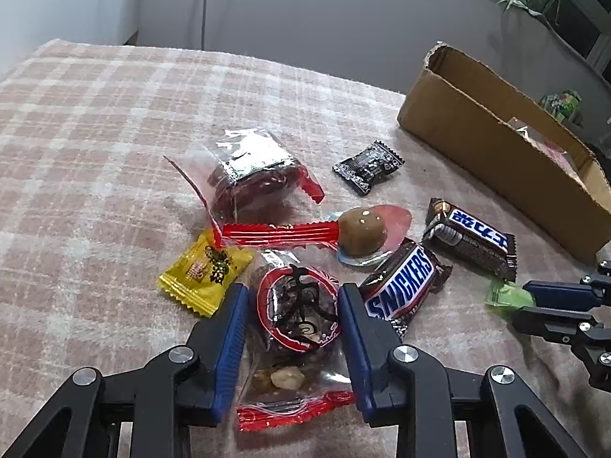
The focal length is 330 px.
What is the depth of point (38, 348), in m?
0.10
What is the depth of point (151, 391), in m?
0.06
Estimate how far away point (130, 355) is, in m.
0.11
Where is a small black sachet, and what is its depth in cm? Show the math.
Pixel: (368, 166)
Opposite edges: (358, 153), (380, 181)
Size in pixels = √((380 − 358)² + (181 − 153)²) = 36 px
Real size ≈ 2.4 cm
Depth = focal length × real size ÷ size in pixels = 330 × 2.4 ÷ 36 = 22.0 cm
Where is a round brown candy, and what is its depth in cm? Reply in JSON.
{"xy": [361, 229], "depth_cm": 16.7}
